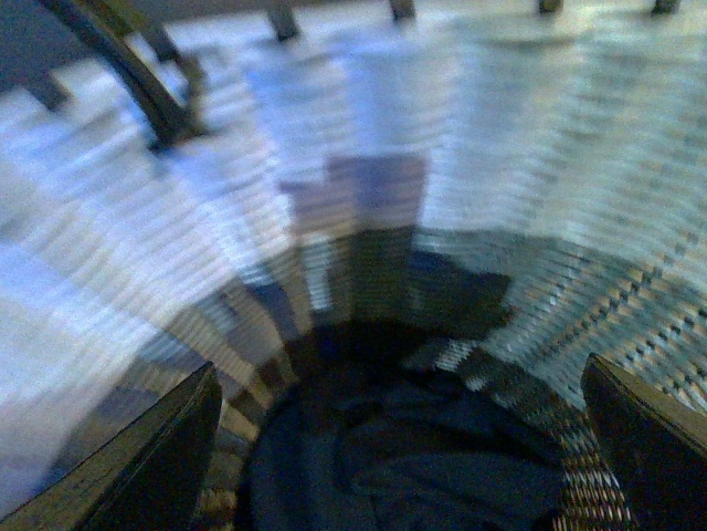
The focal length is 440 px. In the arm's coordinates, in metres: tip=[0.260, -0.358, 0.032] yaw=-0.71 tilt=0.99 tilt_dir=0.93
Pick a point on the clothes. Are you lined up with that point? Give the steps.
Clothes: pixel (408, 465)
Where the gripper would land if lowered vertically: (394, 452)
Error right in the picture ~ 0.010 m
Error up in the picture ~ -0.009 m
Picture right, in the arm's axes = (cos(yaw), sin(yaw)) = (cos(-0.71), sin(-0.71)) = (0.758, -0.652)
Picture up, in the arm's axes = (-sin(yaw), cos(yaw)) = (0.652, 0.758)
Move = error right * picture right + error up * picture up = 0.010 * (0.758, -0.652) + (-0.009) * (0.652, 0.758) = (0.002, -0.013) m
Goal = tip + move = (0.260, -0.358) + (0.002, -0.013) = (0.262, -0.371) m
Distance to move = sqrt(0.002**2 + (-0.013)**2) = 0.013 m
Lined up (within 0.02 m)? 0.013 < 0.02, so yes
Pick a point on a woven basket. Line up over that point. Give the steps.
Woven basket: pixel (531, 222)
Where the gripper would land if lowered vertically: (394, 452)
Error right in the picture ~ 0.083 m
Error up in the picture ~ 0.116 m
Picture right, in the arm's axes = (cos(yaw), sin(yaw)) = (cos(-0.71), sin(-0.71)) = (0.758, -0.652)
Picture up, in the arm's axes = (-sin(yaw), cos(yaw)) = (0.652, 0.758)
Move = error right * picture right + error up * picture up = 0.083 * (0.758, -0.652) + 0.116 * (0.652, 0.758) = (0.139, 0.034) m
Goal = tip + move = (0.260, -0.358) + (0.139, 0.034) = (0.399, -0.324) m
Distance to move = sqrt(0.139**2 + 0.034**2) = 0.143 m
Lined up before the move (within 0.02 m)? 0.143 >= 0.02, so no
